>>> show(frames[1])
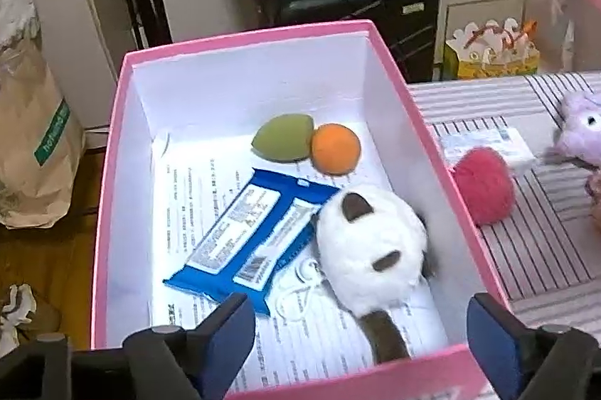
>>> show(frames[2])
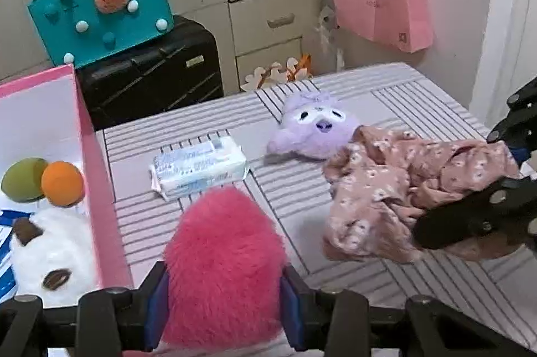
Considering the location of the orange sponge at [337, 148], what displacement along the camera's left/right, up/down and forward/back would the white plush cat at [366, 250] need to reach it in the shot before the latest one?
Left 0.020 m, up 0.067 m and forward 0.109 m
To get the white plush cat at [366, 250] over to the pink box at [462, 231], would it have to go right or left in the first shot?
Right
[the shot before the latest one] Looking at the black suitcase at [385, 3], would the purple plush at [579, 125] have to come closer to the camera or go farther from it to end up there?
Farther
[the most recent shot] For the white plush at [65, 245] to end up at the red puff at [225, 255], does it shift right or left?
Right
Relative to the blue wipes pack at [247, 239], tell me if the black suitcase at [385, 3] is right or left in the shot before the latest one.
Right
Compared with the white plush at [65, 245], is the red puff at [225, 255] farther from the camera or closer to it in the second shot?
Closer
